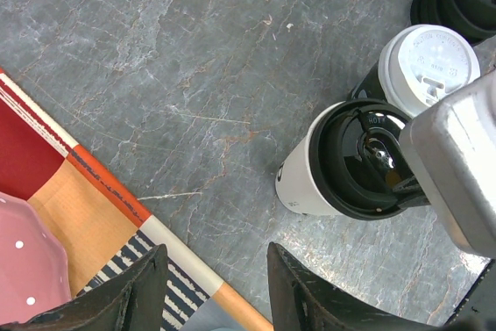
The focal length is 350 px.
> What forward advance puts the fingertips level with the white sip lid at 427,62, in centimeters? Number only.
19.1
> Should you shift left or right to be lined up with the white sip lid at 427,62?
right
